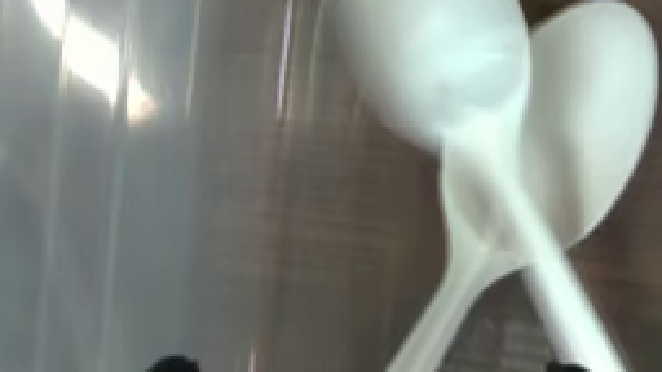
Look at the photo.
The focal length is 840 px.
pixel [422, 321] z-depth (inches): 7.8
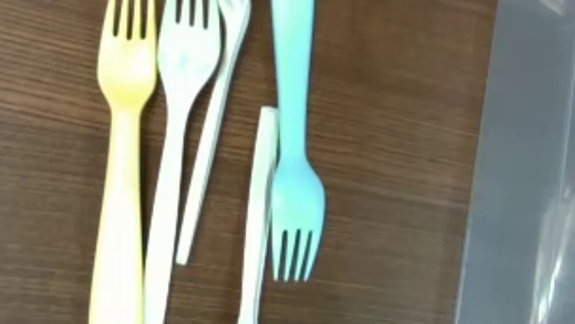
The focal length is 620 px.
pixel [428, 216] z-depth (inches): 12.2
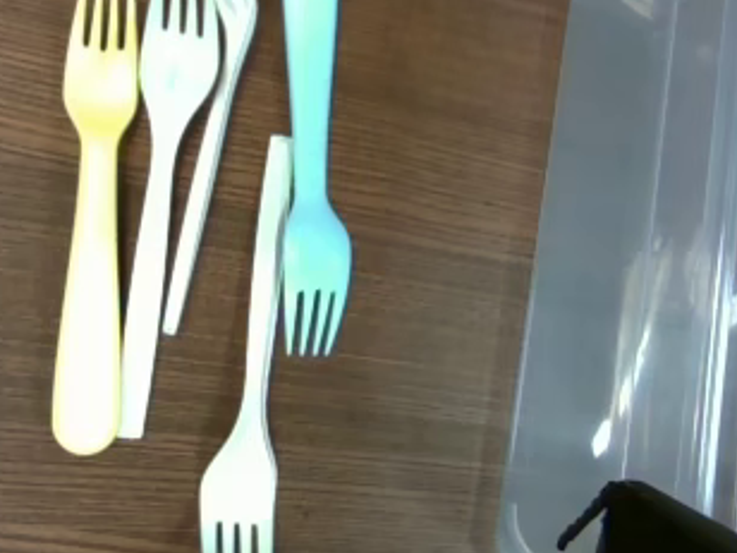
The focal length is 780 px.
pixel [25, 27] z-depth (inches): 9.8
